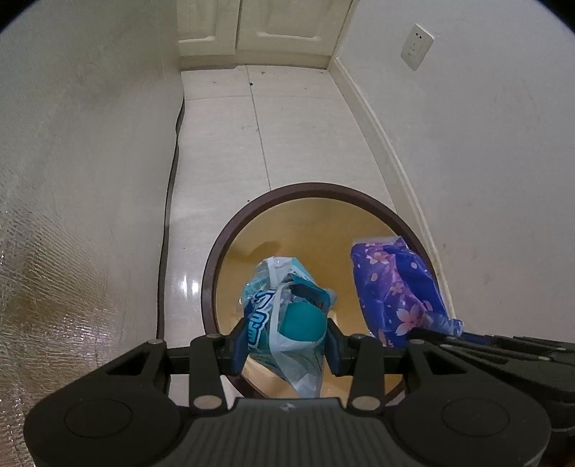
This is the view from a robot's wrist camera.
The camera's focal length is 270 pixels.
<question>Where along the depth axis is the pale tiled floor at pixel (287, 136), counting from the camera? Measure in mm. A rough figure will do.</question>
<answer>The camera is 640 millimetres from the pale tiled floor at pixel (287, 136).</answer>
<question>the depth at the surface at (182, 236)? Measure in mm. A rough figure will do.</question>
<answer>I'd say 498 millimetres.</answer>
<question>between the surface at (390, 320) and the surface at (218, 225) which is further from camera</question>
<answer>I'd go with the surface at (218, 225).</answer>
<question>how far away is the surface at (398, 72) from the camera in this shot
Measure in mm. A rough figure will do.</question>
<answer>Maybe 498 millimetres.</answer>
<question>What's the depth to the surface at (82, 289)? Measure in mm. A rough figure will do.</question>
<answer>Maybe 186 millimetres.</answer>
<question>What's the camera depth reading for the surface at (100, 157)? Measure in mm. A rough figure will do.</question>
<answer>Approximately 210 millimetres.</answer>
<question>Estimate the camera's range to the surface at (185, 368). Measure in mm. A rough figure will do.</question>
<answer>Looks like 93 millimetres.</answer>
